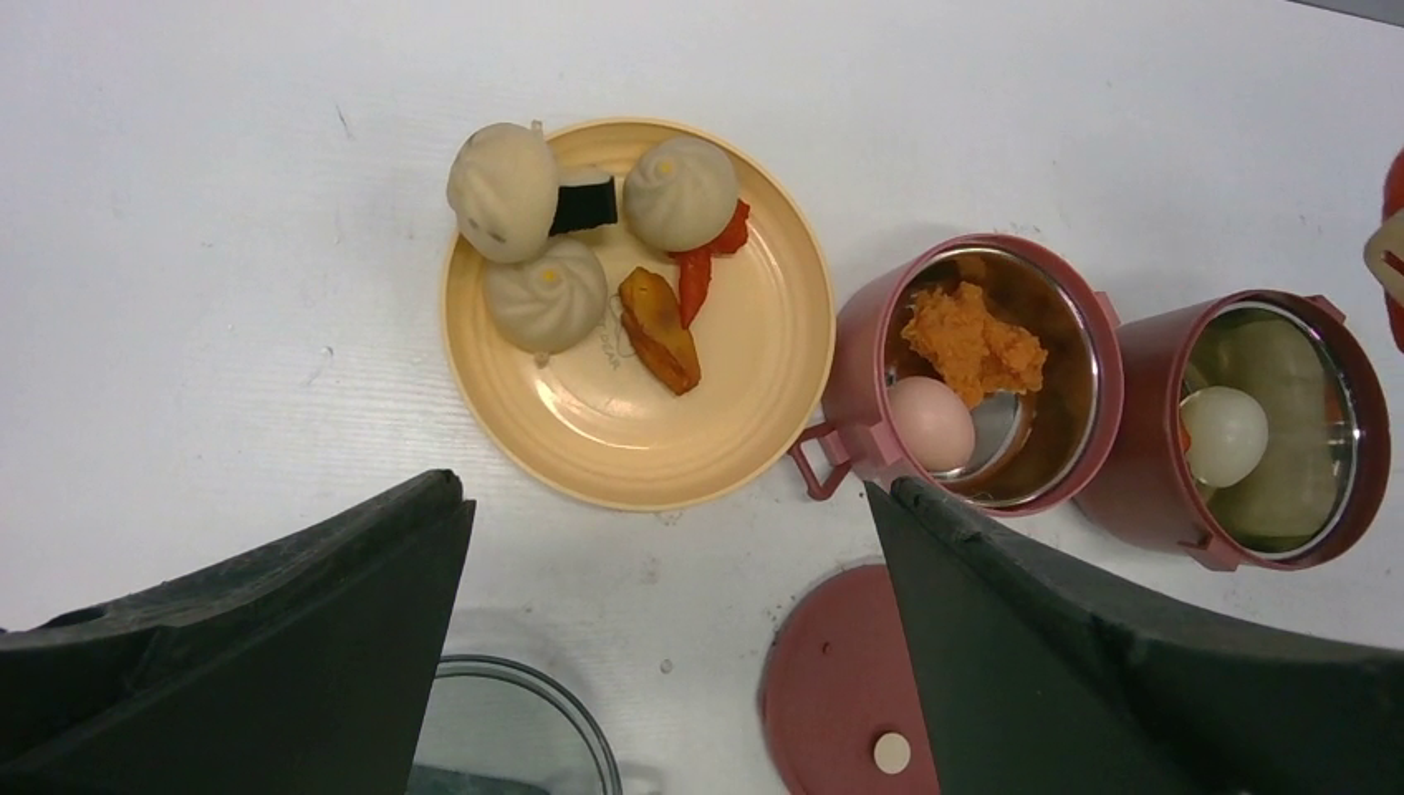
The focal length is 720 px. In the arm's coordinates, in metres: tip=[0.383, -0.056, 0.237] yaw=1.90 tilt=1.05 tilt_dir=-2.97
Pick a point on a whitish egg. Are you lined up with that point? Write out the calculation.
Whitish egg: pixel (1221, 413)
Going straight down, the gripper lands at: (580, 497)
Error right in the image ≈ 0.375 m
Error up in the image ≈ 0.053 m
Image right, in the arm's axes = (cos(yaw), sin(yaw)) = (cos(1.90), sin(1.90)) = (-0.323, 0.946)
Image up, in the arm's axes = (-sin(yaw), cos(yaw)) = (-0.946, -0.323)
Move = error right × image right + error up × image up = 0.375 × (-0.323, 0.946) + 0.053 × (-0.946, -0.323) = (-0.171, 0.338) m
Target = tip + move = (0.383, -0.056) + (-0.171, 0.338) = (0.212, 0.282) m
Length of the move = √((-0.171)² + 0.338²) = 0.379 m
Lined up (within 0.02 m)? 0.379 ≥ 0.02, so no
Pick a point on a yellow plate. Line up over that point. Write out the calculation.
Yellow plate: pixel (636, 448)
Going straight down, the gripper lands at: (580, 497)
Error right in the image ≈ 0.030 m
Error up in the image ≈ 0.027 m
Image right, in the arm's axes = (cos(yaw), sin(yaw)) = (cos(1.90), sin(1.90)) = (-0.323, 0.946)
Image up, in the arm's axes = (-sin(yaw), cos(yaw)) = (-0.946, -0.323)
Move = error right × image right + error up × image up = 0.030 × (-0.323, 0.946) + 0.027 × (-0.946, -0.323) = (-0.035, 0.020) m
Target = tip + move = (0.383, -0.056) + (-0.035, 0.020) = (0.348, -0.036) m
Length of the move = √((-0.035)² + 0.020²) = 0.040 m
Lined up to begin with (within 0.02 m)? 0.040 ≥ 0.02, so no
